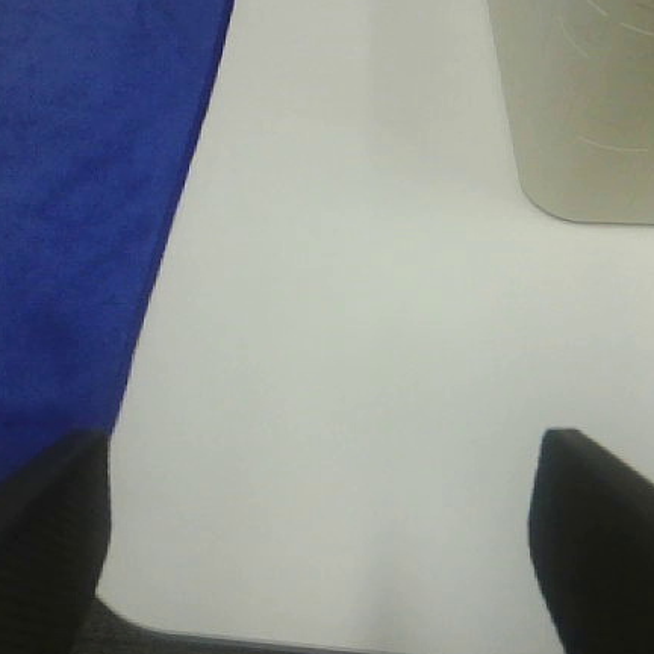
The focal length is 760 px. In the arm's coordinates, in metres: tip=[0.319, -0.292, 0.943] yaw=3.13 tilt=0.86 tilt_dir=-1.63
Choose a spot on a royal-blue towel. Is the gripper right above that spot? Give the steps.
Royal-blue towel: at (23, 90)
Going straight down, the gripper lands at: (282, 616)
Offset right in the image ≈ -0.159 m
Offset up in the image ≈ 0.294 m
Image right, in the arm's axes = (cos(yaw), sin(yaw)) = (cos(3.13), sin(3.13)) = (-1.000, 0.012)
Image up, in the arm's axes = (-sin(yaw), cos(yaw)) = (-0.012, -1.000)
Move = offset right * image right + offset up * image up = -0.159 * (-1.000, 0.012) + 0.294 * (-0.012, -1.000) = (0.155, -0.296) m
Goal = tip + move = (0.319, -0.292) + (0.155, -0.296) = (0.474, -0.588) m
Length of the move = sqrt(0.155^2 + (-0.296)^2) = 0.334 m
Lined up (within 0.02 m)? 0.334 >= 0.02, so no
